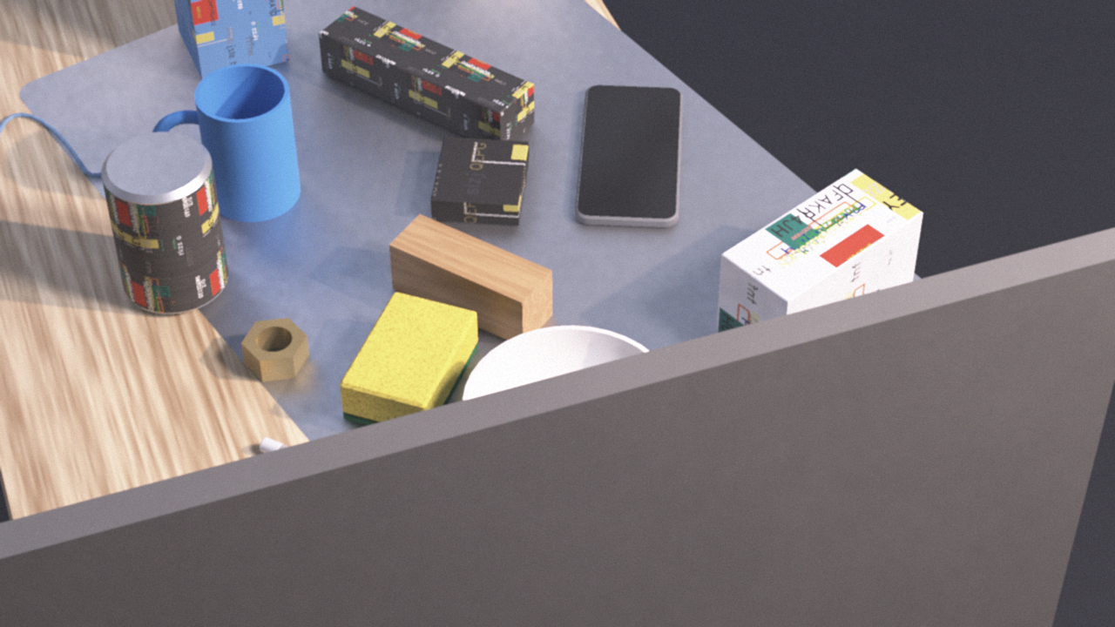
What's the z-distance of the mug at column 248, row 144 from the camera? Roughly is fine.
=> Approximately 5 feet.
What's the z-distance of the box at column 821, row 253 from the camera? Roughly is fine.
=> Approximately 5 feet.
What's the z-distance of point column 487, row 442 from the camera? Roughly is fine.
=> Approximately 3 feet.
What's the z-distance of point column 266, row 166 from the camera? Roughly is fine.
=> Approximately 5 feet.
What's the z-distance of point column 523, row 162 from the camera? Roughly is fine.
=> Approximately 5 feet.
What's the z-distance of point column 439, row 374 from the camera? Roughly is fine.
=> Approximately 5 feet.
